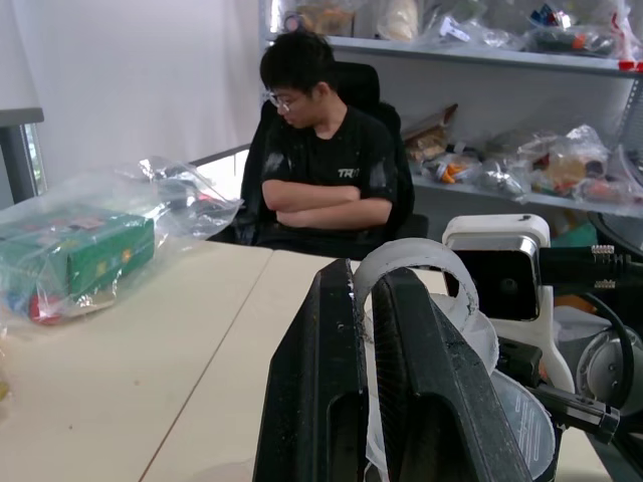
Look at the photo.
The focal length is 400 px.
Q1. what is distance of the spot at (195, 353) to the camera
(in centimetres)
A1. approx. 43.7 centimetres

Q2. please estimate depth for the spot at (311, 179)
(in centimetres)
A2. approx. 108.2 centimetres

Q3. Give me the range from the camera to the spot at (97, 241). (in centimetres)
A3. approx. 48.3 centimetres

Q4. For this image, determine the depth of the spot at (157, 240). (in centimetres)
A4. approx. 60.2 centimetres

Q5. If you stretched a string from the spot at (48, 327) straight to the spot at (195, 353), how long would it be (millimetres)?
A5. approx. 178 millimetres

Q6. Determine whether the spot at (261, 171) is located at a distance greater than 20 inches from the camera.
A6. yes

